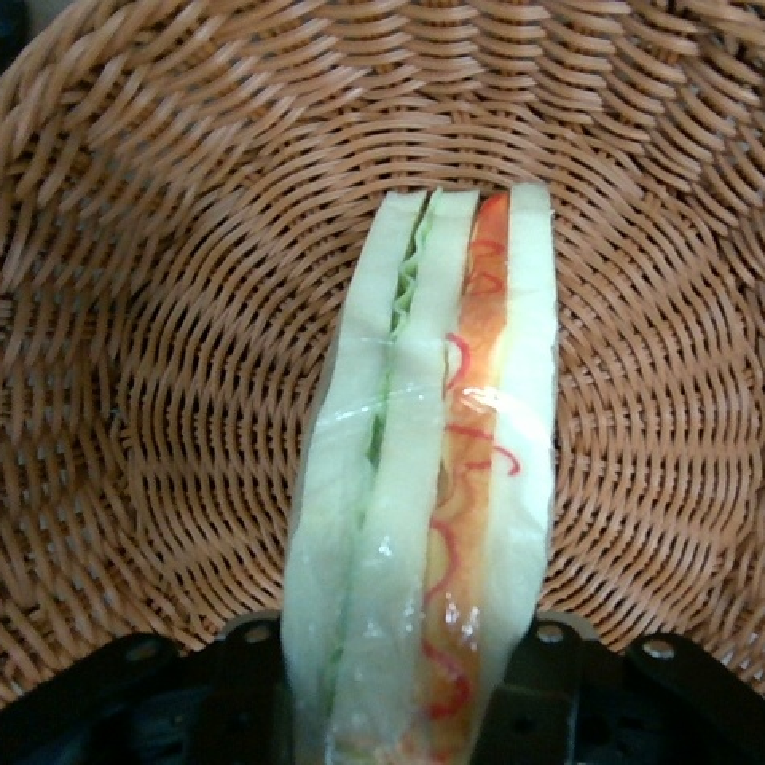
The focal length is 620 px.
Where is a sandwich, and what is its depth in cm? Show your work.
Position in the image: (432, 462)
Endpoints: (304, 465), (553, 486)
Size in the image = √((553 − 304)² + (486 − 465)²) = 250 px
Physical size ≈ 5.0 cm
Depth = focal length × physical size ÷ size in the image = 620 × 5.0 ÷ 250 = 12.4 cm
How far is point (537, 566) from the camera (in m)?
0.12
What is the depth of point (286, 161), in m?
0.20
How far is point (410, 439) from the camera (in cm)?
12.3
